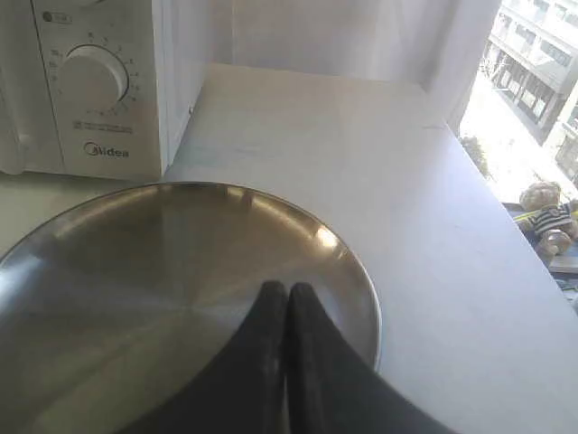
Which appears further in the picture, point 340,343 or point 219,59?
point 219,59

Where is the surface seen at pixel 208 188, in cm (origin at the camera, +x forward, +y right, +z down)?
(35.5, -6.4, -0.8)

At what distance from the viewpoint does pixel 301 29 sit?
73.3 cm

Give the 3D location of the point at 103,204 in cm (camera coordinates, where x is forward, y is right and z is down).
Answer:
(32.1, -13.2, 0.4)

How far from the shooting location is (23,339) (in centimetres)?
24.5

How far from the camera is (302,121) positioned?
1.799 ft

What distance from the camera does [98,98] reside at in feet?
1.09

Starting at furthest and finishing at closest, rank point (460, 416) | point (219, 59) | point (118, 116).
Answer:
point (219, 59) → point (118, 116) → point (460, 416)

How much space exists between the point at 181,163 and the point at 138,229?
0.14 meters

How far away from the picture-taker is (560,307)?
0.32m

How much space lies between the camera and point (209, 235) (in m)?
0.33

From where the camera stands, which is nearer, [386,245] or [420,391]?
[420,391]

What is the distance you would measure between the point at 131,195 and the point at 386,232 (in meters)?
0.21

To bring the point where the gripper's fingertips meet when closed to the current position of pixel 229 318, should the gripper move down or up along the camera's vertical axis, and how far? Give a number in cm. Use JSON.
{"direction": "down", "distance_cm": 4.2}

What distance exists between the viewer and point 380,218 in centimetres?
39.3

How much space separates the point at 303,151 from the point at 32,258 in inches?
11.27

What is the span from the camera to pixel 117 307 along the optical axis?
0.27 meters

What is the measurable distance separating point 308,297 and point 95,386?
17.7cm

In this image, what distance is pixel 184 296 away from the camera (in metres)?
0.29

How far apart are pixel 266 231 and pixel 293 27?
0.50 m

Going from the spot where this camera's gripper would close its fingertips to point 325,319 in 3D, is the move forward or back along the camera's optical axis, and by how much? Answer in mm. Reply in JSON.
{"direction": "back", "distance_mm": 26}

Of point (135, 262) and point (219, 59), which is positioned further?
point (219, 59)

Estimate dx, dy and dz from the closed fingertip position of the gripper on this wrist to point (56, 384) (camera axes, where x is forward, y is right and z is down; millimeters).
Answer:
(109, -117, 63)

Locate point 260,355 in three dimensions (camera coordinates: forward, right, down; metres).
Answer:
(0.080, -0.005, 0.028)

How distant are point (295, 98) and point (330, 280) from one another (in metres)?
0.36

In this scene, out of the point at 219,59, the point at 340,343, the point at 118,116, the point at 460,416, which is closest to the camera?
the point at 340,343

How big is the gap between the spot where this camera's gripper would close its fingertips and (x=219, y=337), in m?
0.16
